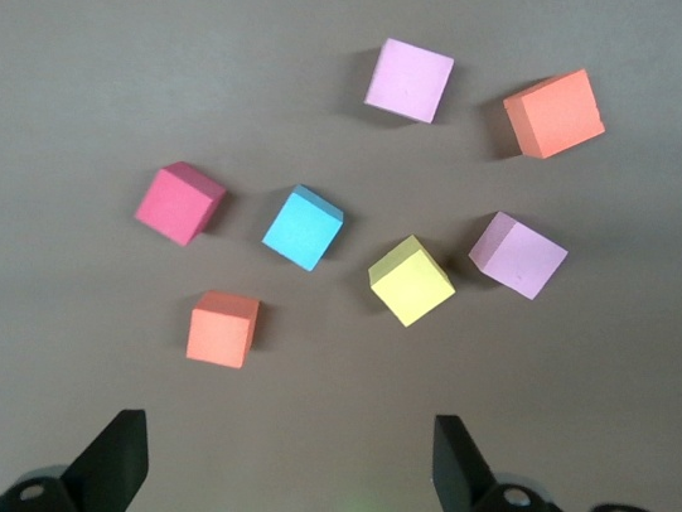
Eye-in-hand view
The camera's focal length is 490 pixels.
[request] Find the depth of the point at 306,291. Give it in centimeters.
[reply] approx. 57.2 cm
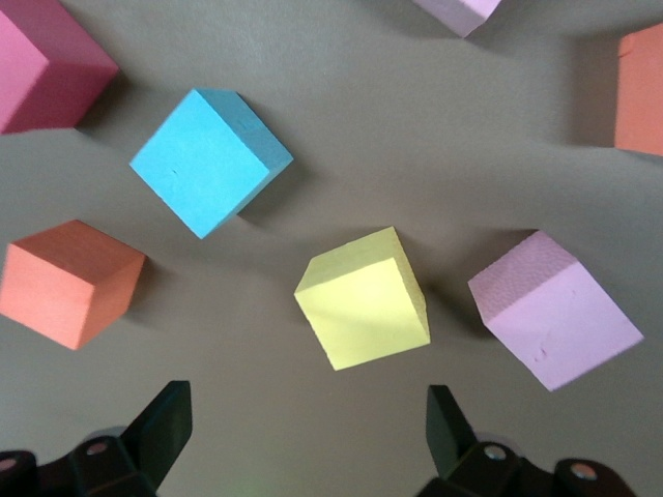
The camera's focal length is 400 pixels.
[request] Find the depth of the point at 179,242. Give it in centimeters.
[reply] approx. 30.7 cm
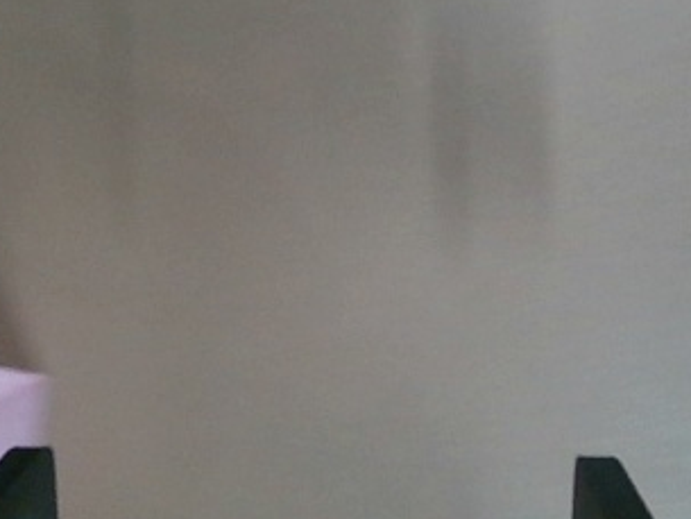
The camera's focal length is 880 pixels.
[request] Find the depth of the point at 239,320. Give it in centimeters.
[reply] approx. 26.6 cm
